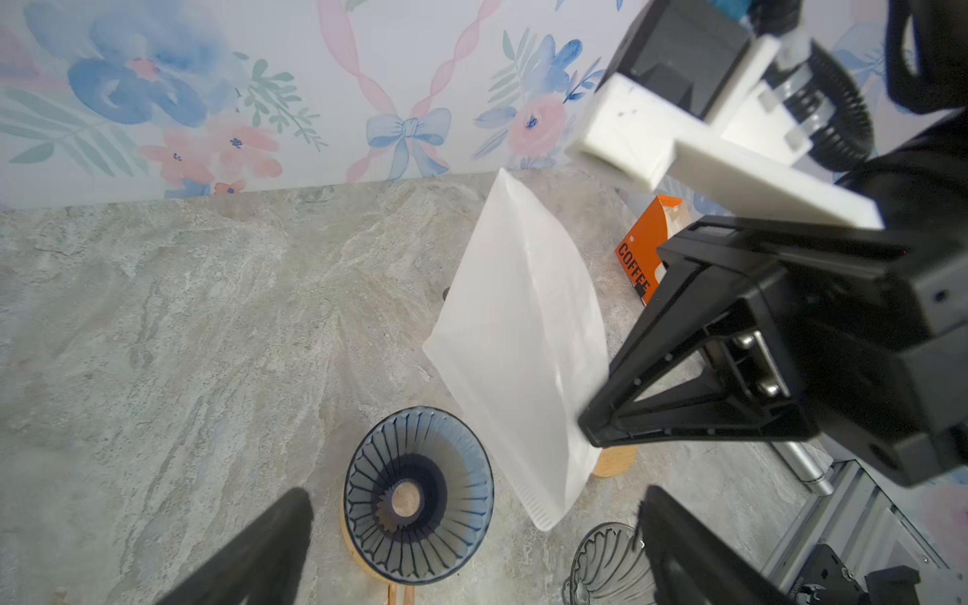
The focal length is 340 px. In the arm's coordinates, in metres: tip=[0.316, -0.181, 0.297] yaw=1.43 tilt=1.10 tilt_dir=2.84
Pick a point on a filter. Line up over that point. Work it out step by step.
Filter: at (418, 494)
Going straight down, the gripper lands at: (397, 542)
Error right in the image: about 0.015 m
Error up in the image: about 0.030 m
Image right, in the arm's axes = (cos(yaw), sin(yaw)) = (cos(1.43), sin(1.43)) = (0.140, 0.990)
Image up, in the arm's axes = (-sin(yaw), cos(yaw)) = (-0.990, 0.140)
Move = error right * image right + error up * image up = 0.015 * (0.140, 0.990) + 0.030 * (-0.990, 0.140) = (-0.028, 0.019) m
New position = tip + move = (0.316, -0.181) + (-0.028, 0.019) = (0.288, -0.162) m
Length of the move = sqrt((-0.028)^2 + 0.019^2) = 0.034 m
Lined up to begin with (within 0.02 m)? 0.034 >= 0.02, so no
